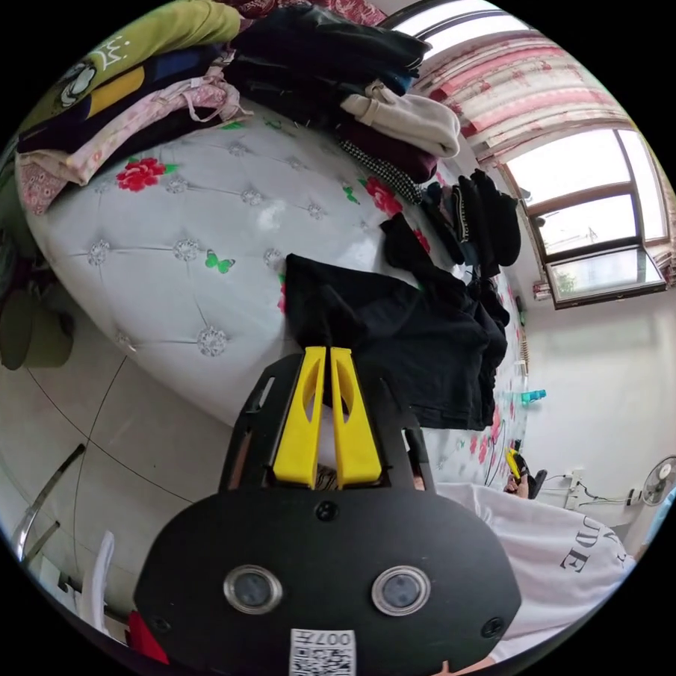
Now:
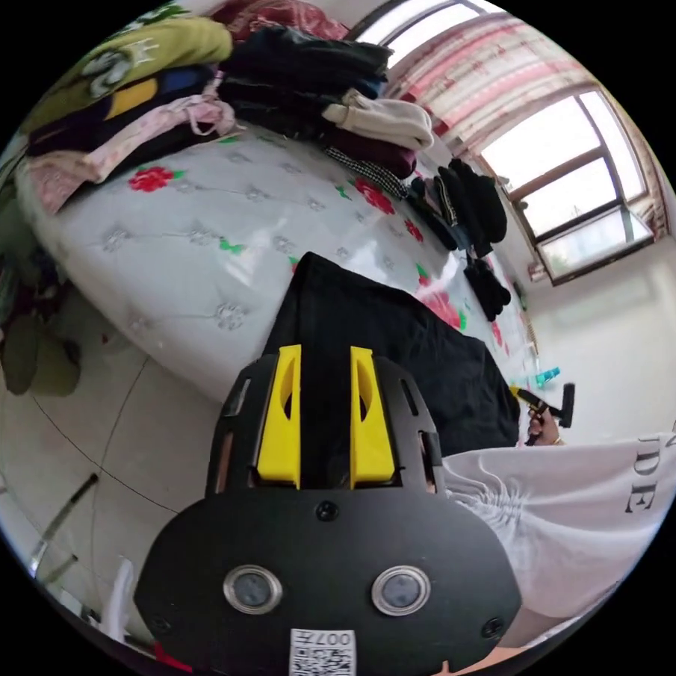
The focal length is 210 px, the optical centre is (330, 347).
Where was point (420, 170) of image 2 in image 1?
[441, 171]
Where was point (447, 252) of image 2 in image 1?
[453, 265]
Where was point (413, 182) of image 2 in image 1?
[430, 187]
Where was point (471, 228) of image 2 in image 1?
[482, 248]
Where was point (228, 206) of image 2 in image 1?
[220, 210]
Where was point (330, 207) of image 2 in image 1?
[333, 212]
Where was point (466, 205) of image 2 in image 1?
[481, 222]
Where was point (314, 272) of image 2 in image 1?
[303, 293]
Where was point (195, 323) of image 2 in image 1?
[178, 347]
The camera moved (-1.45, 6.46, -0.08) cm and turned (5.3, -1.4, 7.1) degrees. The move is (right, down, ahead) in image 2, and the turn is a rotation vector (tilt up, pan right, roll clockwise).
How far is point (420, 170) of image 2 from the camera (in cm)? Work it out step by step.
Same point in image 1: (441, 171)
Lens distortion: too large to triangulate
Depth ~ 97.6 cm
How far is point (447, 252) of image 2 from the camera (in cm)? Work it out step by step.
Same point in image 1: (453, 265)
Lens distortion: too large to triangulate
Depth ~ 65.9 cm
